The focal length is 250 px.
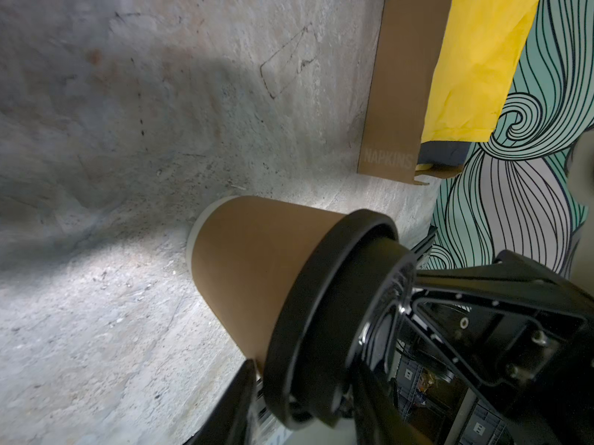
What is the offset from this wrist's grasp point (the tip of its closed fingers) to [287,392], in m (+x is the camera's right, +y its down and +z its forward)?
(-0.003, -0.001, -0.012)

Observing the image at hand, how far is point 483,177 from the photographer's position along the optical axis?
543mm

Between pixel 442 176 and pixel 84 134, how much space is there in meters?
0.37

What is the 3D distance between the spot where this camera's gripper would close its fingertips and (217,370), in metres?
0.12

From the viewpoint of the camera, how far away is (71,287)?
0.352ft

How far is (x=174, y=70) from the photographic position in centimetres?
11.5

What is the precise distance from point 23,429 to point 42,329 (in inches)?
1.77

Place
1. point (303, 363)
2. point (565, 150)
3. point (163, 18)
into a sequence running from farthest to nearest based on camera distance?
point (565, 150)
point (163, 18)
point (303, 363)

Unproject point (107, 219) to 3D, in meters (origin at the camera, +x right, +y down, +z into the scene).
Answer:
(-0.084, -0.001, 0.111)

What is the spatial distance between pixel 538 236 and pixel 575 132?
0.18 meters

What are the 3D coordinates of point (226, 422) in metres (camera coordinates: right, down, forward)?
(-0.018, 0.048, 0.063)

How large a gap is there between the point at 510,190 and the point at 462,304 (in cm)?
53.3

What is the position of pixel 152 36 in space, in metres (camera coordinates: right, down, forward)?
(-0.060, -0.072, 0.106)

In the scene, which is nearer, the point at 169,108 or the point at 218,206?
the point at 169,108

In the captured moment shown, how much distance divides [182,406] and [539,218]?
0.67 metres

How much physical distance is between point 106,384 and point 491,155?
68.0cm

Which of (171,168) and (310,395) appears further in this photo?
(171,168)

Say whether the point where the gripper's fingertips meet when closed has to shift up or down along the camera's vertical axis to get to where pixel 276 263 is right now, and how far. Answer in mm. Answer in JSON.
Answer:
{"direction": "up", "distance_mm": 39}

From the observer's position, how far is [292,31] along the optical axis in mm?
156

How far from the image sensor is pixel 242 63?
137 mm

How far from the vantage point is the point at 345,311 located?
0.257 feet

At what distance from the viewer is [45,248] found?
0.323 ft

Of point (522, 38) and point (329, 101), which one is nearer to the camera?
point (329, 101)

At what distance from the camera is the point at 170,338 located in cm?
14.9

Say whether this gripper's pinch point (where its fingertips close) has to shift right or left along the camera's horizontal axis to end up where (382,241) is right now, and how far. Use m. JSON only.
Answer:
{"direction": "right", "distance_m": 0.033}

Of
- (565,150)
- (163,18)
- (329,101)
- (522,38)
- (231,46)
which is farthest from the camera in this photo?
(565,150)

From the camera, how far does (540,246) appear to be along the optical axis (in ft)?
1.65
